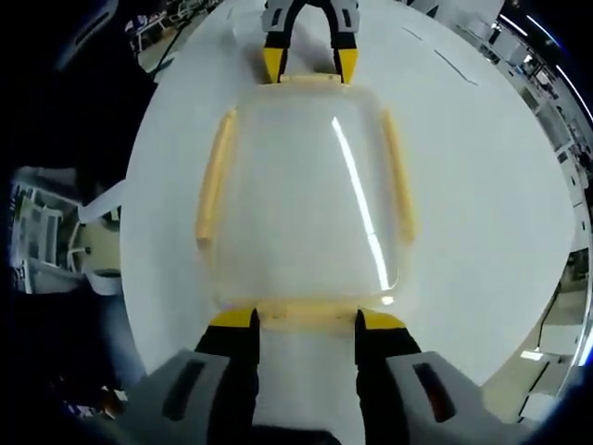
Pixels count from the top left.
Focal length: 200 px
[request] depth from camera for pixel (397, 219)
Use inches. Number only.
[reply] 5.4
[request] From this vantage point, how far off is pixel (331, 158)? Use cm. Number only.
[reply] 14.9
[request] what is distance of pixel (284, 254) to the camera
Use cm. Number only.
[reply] 13.2
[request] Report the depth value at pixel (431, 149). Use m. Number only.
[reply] 0.154
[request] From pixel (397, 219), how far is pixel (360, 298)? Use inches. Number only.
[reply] 2.6
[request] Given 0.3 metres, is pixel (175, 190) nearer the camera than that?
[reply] yes
